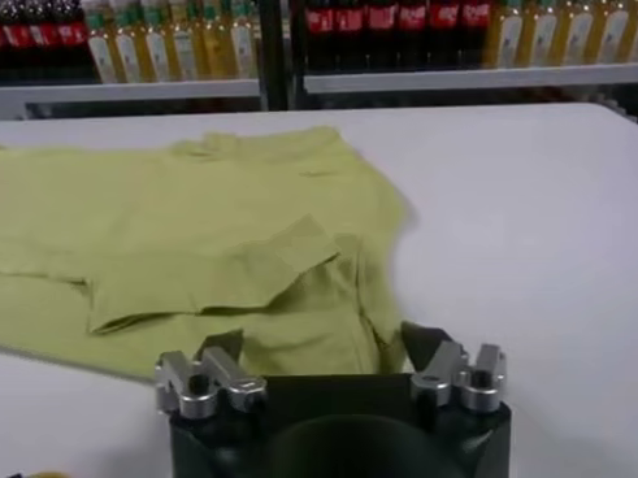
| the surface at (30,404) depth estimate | 0.210 m |
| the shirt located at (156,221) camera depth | 0.354 m |
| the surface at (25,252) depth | 0.322 m |
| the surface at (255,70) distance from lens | 1.052 m |
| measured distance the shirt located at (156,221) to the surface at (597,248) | 0.338 m |
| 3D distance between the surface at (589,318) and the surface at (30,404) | 0.304 m |
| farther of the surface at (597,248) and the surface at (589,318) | The surface at (597,248) |
